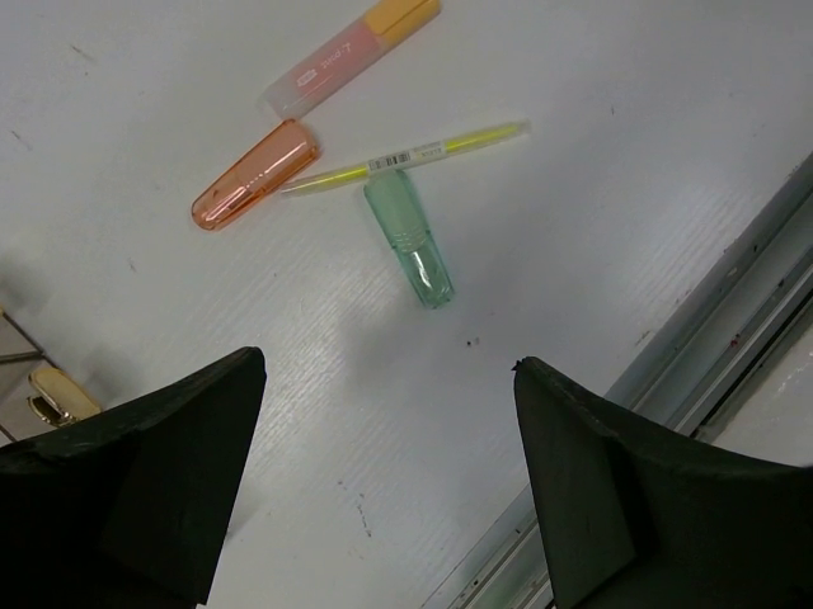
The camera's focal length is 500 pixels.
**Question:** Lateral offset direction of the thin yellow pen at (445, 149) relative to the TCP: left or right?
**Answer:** From what I can see, right.

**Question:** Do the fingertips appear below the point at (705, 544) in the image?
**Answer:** No.

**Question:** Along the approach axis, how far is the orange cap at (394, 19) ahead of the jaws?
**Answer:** Close to 22.9 centimetres.

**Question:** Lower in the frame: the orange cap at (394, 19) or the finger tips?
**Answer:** In the frame, the finger tips appear lower than the orange cap at (394, 19).

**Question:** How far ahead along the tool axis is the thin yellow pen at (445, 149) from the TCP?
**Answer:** 18.1 centimetres forward.

